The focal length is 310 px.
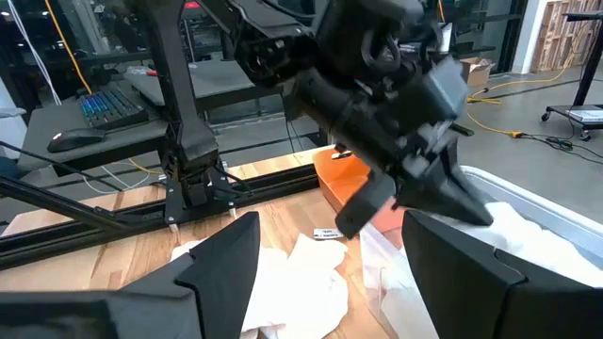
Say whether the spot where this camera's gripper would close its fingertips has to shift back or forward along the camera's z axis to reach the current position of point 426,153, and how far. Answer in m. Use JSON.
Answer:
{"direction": "forward", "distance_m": 0.133}

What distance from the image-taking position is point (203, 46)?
306.0cm

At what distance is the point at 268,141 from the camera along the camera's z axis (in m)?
2.919

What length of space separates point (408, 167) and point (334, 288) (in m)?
0.240

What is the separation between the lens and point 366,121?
10.03 inches

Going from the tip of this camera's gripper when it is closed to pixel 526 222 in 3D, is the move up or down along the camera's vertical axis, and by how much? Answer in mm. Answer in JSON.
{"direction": "down", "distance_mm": 33}

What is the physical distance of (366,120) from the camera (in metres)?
0.255

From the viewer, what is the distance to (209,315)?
0.209 ft

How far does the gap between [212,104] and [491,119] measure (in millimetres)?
3167

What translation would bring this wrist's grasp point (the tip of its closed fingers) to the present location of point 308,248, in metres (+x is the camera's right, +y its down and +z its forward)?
(-0.010, 0.106, 0.375)

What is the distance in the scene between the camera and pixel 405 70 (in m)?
0.227

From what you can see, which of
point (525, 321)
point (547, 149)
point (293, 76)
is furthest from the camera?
point (547, 149)

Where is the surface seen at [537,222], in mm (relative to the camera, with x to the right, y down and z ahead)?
(242, 57, 320)

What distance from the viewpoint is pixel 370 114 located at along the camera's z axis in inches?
9.97

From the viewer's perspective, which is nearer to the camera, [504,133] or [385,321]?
[385,321]

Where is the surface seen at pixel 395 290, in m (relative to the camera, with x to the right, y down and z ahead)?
(0.092, 0.128, 0.322)

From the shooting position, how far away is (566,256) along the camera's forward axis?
0.261m

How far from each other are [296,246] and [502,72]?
5.056 m

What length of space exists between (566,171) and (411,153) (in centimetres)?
263.6

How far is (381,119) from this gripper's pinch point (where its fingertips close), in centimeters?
16.0

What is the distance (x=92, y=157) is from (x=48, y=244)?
30.8 centimetres

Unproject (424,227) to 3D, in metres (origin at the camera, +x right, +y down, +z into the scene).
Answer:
(0.034, 0.017, 0.090)

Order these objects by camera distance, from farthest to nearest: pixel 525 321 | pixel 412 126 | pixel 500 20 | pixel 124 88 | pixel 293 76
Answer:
pixel 500 20 > pixel 124 88 > pixel 293 76 > pixel 412 126 > pixel 525 321

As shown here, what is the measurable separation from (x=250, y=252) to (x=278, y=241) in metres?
0.429

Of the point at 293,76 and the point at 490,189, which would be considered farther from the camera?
the point at 490,189

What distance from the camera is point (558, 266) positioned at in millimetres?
252

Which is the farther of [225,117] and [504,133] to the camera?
[225,117]
